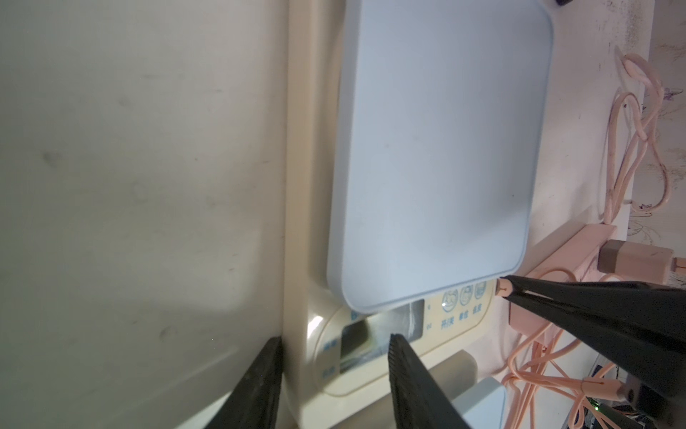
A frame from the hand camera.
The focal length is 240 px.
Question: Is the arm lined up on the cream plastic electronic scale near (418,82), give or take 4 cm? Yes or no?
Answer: No.

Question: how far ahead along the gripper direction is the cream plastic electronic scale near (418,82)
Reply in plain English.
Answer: 2.5 cm along the approach axis.

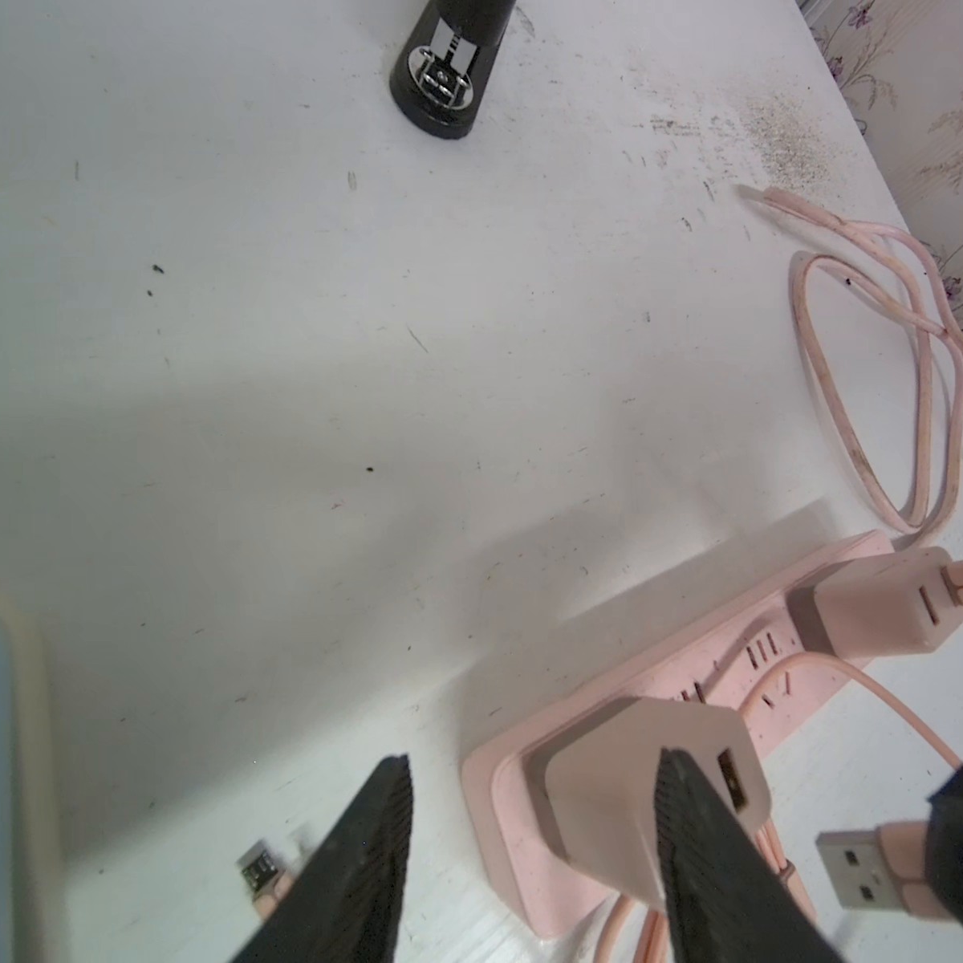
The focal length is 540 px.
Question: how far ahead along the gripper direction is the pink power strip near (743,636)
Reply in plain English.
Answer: 8.8 cm along the approach axis.

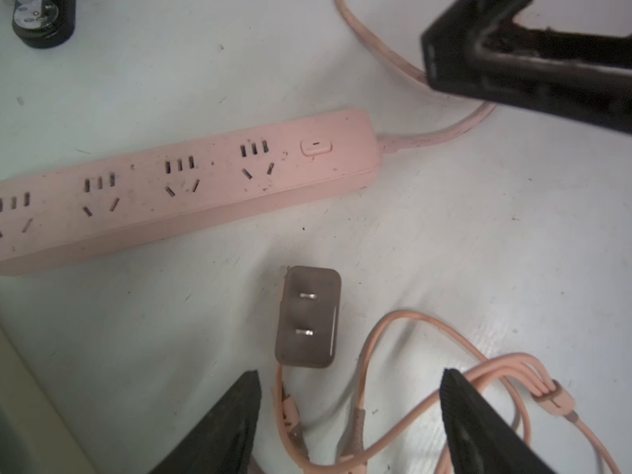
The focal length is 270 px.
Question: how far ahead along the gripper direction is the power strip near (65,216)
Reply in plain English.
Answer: 6.8 cm along the approach axis.

